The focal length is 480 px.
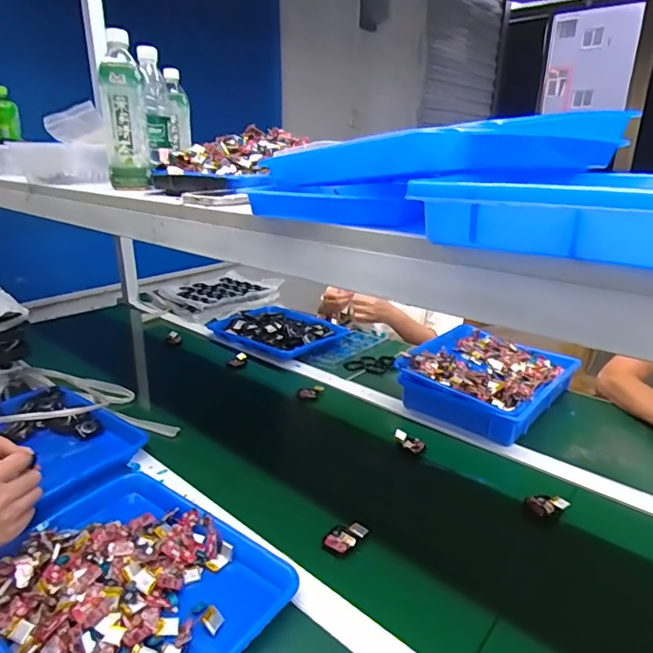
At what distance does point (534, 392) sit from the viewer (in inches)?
33.96

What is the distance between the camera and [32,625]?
18.66 inches

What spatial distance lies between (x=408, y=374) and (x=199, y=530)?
0.468 meters

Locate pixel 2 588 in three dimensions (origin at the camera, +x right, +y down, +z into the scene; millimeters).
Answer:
(-340, 275, 507)

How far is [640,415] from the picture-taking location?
2.897 ft

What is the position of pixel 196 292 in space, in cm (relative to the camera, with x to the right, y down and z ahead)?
(-39.0, -10.3, 145.4)

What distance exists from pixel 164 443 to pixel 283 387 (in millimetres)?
267

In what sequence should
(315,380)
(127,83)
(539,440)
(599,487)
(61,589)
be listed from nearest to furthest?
(61,589), (127,83), (599,487), (539,440), (315,380)

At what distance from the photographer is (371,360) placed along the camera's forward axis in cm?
112.6

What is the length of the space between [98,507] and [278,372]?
479mm

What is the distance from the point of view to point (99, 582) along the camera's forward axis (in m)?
0.515

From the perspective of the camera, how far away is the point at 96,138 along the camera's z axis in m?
0.887

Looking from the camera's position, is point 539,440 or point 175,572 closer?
point 175,572

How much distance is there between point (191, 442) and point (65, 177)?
0.488m

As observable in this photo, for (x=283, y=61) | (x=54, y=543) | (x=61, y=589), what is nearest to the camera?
(x=61, y=589)

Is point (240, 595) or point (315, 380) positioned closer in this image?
point (240, 595)

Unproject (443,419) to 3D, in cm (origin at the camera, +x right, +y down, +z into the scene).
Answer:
(21.4, 17.1, 88.5)

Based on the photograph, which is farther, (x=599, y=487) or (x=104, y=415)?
(x=104, y=415)

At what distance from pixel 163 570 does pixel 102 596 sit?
6.5 cm

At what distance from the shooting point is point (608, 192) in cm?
26.3

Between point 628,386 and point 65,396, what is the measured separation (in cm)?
106.2

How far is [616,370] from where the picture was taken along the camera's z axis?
0.932 m

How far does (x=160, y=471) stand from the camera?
2.443 ft
